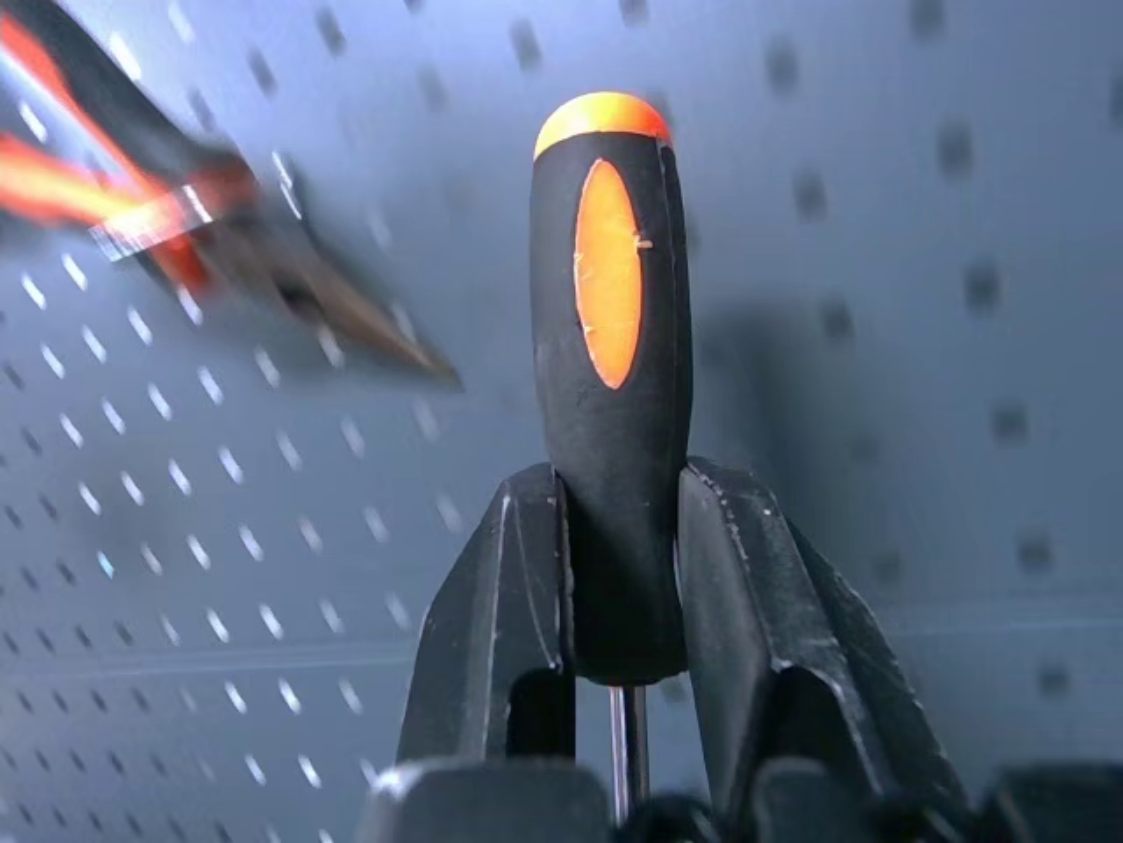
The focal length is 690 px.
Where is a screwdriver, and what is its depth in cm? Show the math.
Location: (607, 353)
Opposite edges: (549, 459), (684, 452)
Size in pixels = sqrt((684 - 549)^2 + (459 - 452)^2) = 135 px
Real size ≈ 1.8 cm
Distance from the camera = focal length * real size / size in pixels = 690 * 1.8 / 135 = 9.2 cm
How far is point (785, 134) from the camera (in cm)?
14.8
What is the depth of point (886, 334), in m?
0.153
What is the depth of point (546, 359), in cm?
9.4
